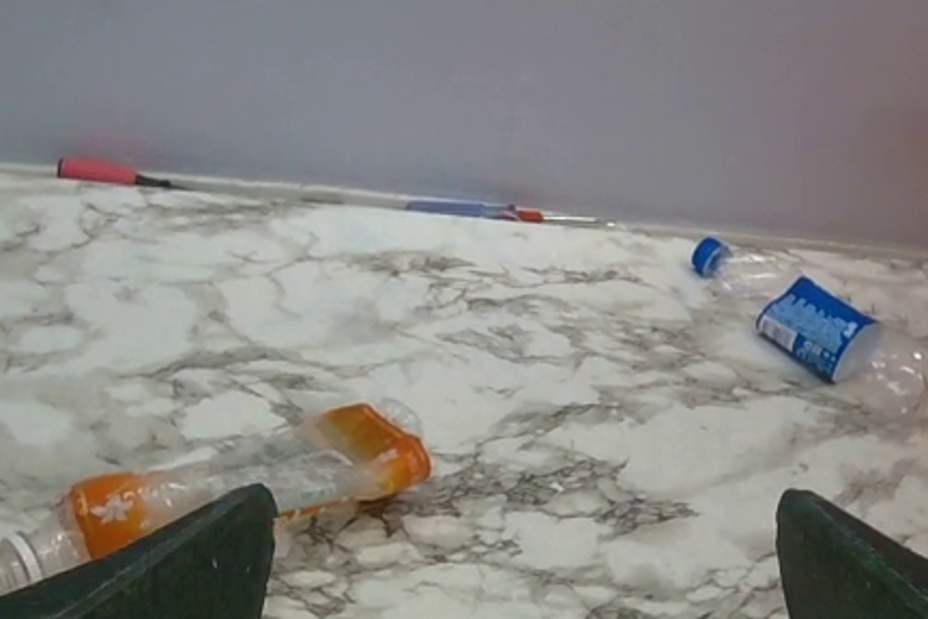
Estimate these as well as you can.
> To tow the bottle at (888, 370) closer to the centre of the photo, which side of it should the rope be tied to, right or left?
left
> In which direction, left or right, would the bottle at (888, 370) travel across the frame if it were brought toward the middle?
left
